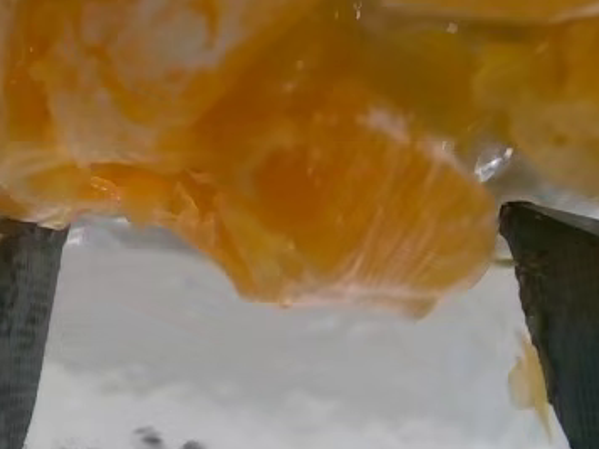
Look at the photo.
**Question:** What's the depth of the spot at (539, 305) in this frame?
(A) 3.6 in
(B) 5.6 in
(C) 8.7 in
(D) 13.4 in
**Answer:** A

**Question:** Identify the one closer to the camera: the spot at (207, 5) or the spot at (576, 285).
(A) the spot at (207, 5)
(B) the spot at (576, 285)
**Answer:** A

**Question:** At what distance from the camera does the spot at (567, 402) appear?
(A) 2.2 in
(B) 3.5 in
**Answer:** B

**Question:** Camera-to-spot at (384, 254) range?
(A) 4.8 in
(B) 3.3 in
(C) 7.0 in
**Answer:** B

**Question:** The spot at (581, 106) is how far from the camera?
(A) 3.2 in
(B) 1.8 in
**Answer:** A

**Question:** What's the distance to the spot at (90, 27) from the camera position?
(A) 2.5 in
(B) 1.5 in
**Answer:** A

